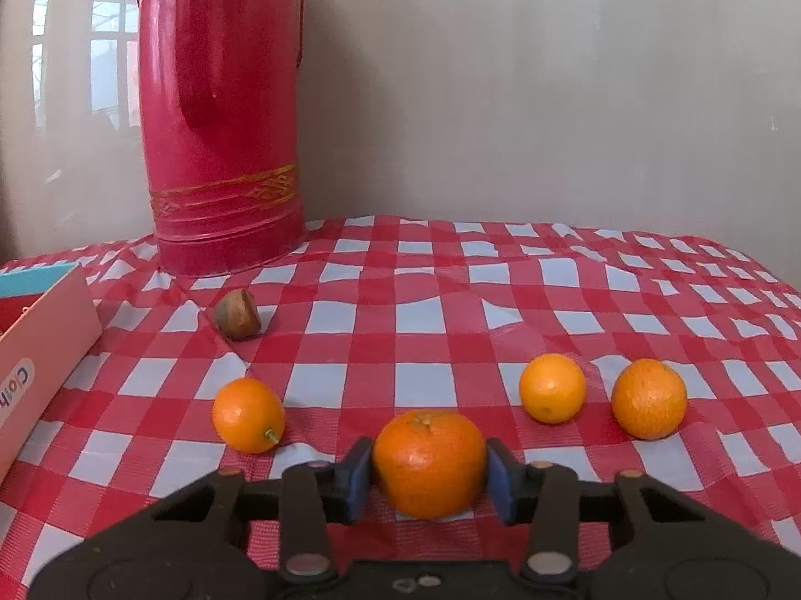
Across, is the orange @ (429, 457) bigger than 0.6 inches?
Yep
Please tell me the depth of the orange @ (429, 457) as seen from the camera. No need to be exact.
5 inches
what's the real distance the brown fruit @ (237, 317) to the orange @ (429, 457)
No need to be exact.
6 inches
